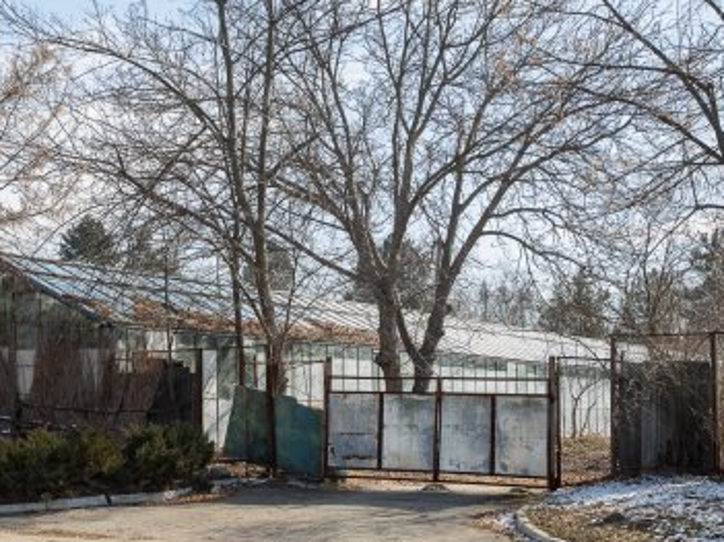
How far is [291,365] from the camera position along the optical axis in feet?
85.4

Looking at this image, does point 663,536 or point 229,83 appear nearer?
point 663,536

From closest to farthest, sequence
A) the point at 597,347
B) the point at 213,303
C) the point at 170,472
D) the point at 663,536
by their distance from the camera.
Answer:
1. the point at 663,536
2. the point at 170,472
3. the point at 213,303
4. the point at 597,347

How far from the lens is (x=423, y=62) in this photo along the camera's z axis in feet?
77.8

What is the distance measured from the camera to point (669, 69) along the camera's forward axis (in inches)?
571

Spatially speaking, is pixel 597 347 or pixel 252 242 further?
pixel 597 347

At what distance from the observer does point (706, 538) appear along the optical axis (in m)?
14.3

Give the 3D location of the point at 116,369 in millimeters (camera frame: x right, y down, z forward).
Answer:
(-4788, 1936, 25824)

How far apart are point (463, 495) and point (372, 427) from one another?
2237 mm

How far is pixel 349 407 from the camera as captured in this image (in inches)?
876

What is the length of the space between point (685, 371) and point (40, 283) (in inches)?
518

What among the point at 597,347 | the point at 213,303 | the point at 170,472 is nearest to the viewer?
the point at 170,472

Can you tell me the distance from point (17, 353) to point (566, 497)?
13082 millimetres

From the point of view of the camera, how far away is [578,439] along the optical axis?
33212mm

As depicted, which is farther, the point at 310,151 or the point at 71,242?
the point at 71,242

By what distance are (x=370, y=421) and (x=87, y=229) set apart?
755 centimetres

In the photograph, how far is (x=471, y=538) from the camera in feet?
53.2

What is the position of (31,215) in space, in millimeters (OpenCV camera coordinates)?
(-5722, -960, 22758)

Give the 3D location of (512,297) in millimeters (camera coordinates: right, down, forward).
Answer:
(3100, 547, 27985)

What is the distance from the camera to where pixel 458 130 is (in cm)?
2370

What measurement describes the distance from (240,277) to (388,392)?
365 cm

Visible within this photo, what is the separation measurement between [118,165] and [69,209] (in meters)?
1.64

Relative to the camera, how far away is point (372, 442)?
2219 cm
